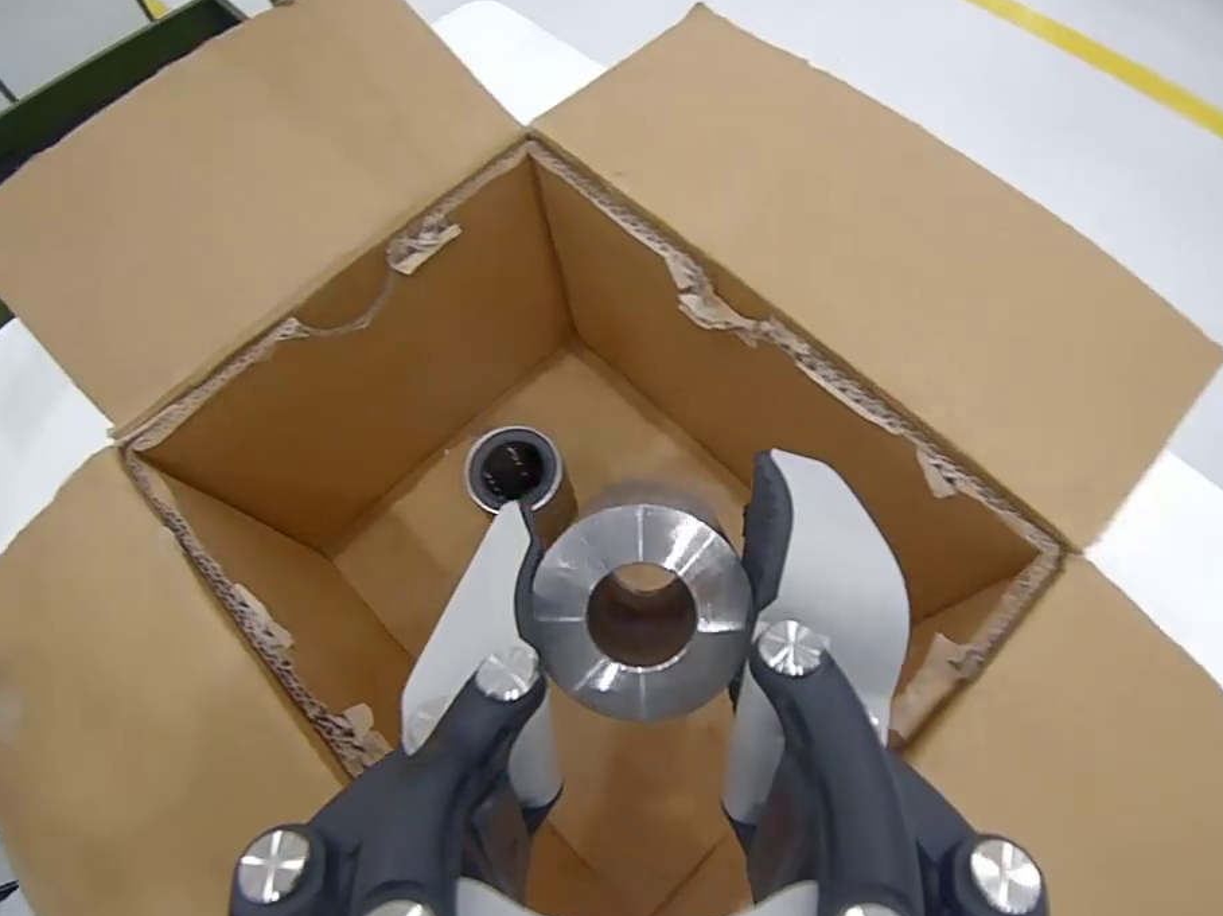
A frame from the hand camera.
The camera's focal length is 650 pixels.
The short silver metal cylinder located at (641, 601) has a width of 3.5 centimetres.
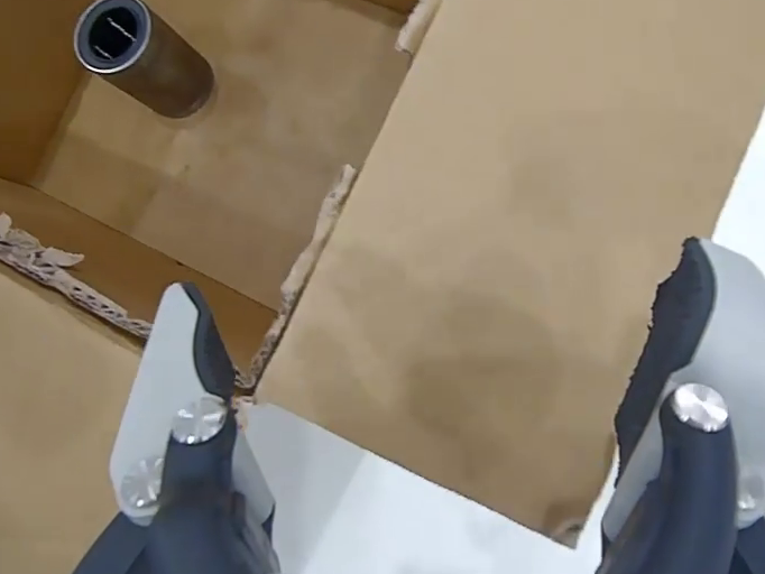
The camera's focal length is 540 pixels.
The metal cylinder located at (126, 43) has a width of 4.8 centimetres.
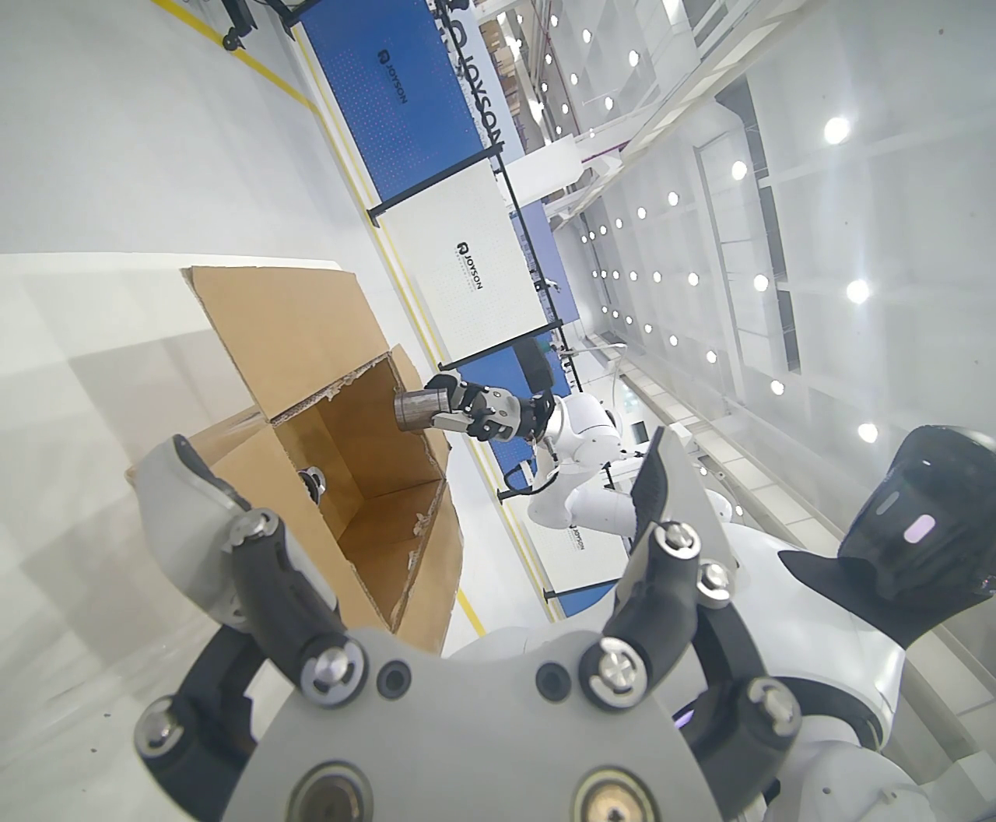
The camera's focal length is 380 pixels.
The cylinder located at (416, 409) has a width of 5.2 centimetres.
